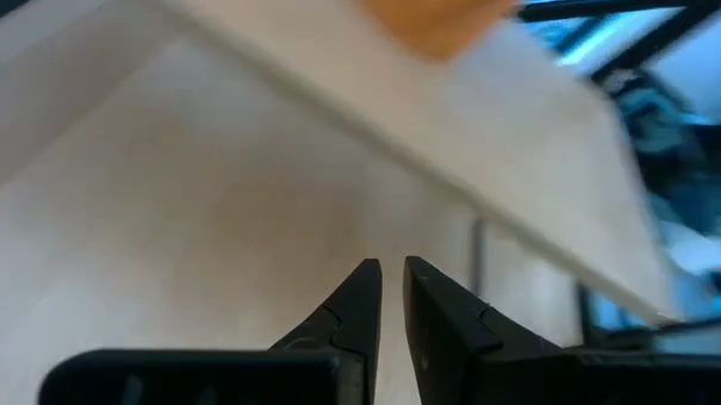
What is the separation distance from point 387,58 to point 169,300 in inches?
6.77

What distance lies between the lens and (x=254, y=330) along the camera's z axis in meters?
0.23

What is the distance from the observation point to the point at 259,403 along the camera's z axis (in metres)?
0.04

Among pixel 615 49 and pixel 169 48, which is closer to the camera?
pixel 169 48

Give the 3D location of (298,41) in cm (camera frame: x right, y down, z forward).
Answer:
(-2.3, -5.9, 14.1)

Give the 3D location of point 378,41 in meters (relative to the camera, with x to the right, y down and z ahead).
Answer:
(0.008, -0.071, 0.171)

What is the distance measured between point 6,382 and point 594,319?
48.8 cm

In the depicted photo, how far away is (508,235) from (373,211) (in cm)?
16.9

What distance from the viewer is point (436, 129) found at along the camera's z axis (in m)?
0.16

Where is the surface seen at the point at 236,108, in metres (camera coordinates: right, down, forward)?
(-0.098, -0.073, 0.303)

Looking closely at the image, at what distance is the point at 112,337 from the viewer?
19.0 cm

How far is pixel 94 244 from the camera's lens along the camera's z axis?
20.5 cm

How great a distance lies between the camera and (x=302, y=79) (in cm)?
13.3

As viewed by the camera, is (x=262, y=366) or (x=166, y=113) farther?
(x=166, y=113)

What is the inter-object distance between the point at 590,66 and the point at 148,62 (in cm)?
61.9

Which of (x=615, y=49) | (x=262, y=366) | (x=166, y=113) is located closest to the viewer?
(x=262, y=366)

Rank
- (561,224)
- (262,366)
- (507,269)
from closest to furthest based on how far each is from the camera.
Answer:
1. (262,366)
2. (561,224)
3. (507,269)

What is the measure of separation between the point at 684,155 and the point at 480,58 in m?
0.71

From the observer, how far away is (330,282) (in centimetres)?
27.3

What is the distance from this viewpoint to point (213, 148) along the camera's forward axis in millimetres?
275

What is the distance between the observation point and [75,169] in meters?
0.22

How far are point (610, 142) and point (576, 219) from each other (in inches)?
4.63
